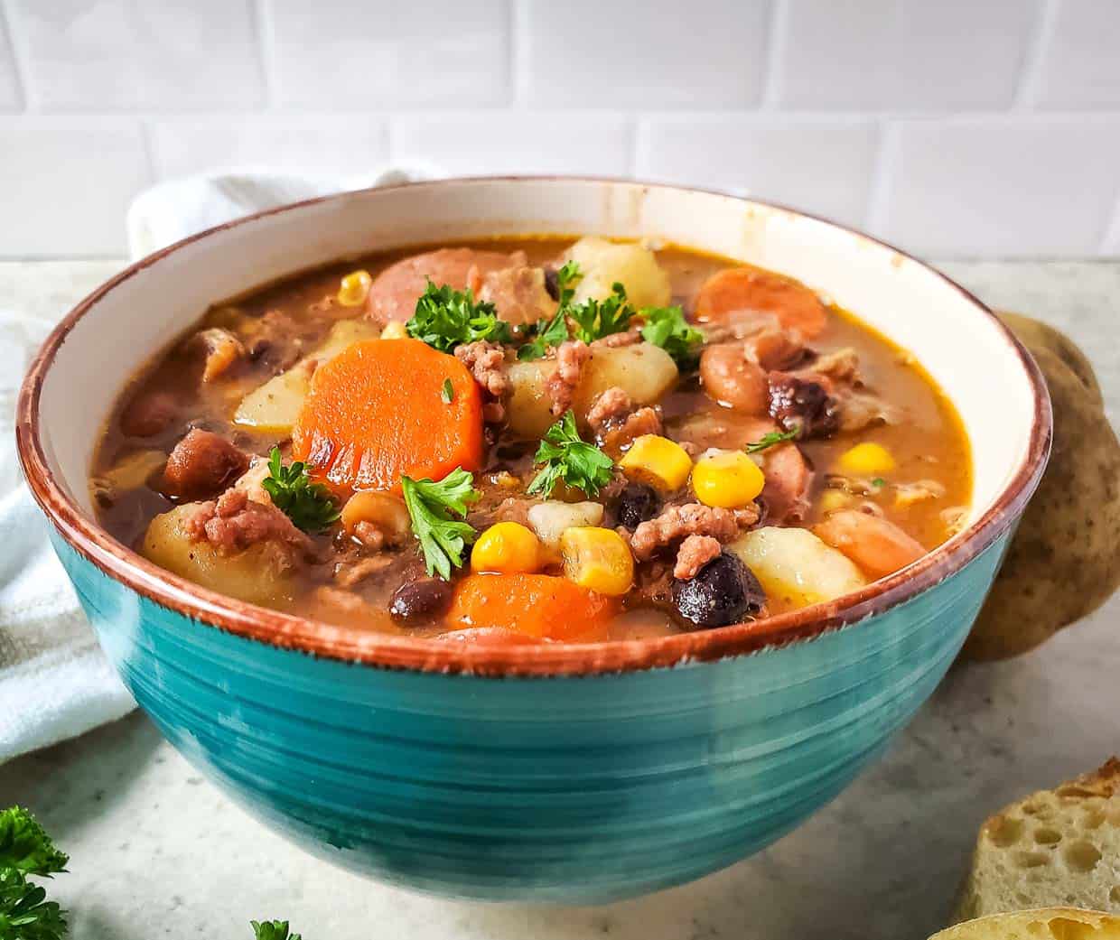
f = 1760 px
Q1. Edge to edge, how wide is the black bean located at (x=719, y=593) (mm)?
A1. 12

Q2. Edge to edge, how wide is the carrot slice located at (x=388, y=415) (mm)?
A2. 29

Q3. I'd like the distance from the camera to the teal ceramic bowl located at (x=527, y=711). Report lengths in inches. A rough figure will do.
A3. 8

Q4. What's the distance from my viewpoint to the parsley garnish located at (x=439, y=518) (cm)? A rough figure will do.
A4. 25

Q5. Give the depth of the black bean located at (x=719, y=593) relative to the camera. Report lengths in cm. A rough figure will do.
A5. 24

